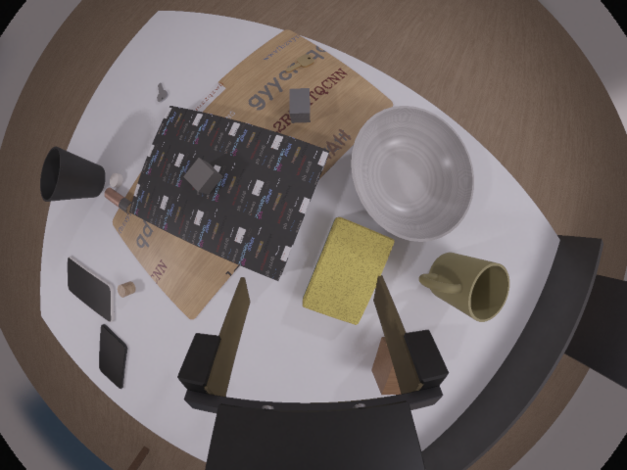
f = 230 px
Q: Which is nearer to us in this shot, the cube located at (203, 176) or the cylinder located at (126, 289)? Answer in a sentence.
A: The nearer to the camera, of the cube located at (203, 176) and the cylinder located at (126, 289), is the cube.
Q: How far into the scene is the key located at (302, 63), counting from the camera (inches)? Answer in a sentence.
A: Along the camera's viewing axis, the key located at (302, 63) is 10.2 inches out.
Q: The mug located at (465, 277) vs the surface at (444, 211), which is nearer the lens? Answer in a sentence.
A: The nearer to the camera, of the mug located at (465, 277) and the surface at (444, 211), is the mug located at (465, 277).
